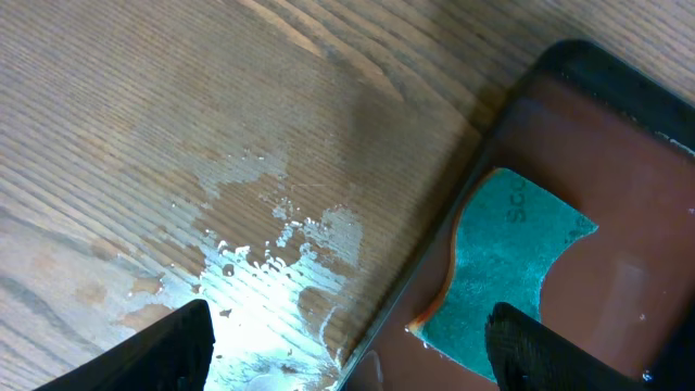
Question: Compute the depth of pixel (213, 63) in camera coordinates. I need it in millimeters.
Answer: 233 mm.

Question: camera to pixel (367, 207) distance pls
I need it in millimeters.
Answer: 238 mm.

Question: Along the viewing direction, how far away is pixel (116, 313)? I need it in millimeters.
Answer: 238 mm.

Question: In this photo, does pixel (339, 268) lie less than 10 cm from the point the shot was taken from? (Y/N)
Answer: N.

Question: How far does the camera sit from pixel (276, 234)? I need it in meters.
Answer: 0.237 m.

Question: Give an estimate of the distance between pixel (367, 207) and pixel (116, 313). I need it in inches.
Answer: 7.3 in.

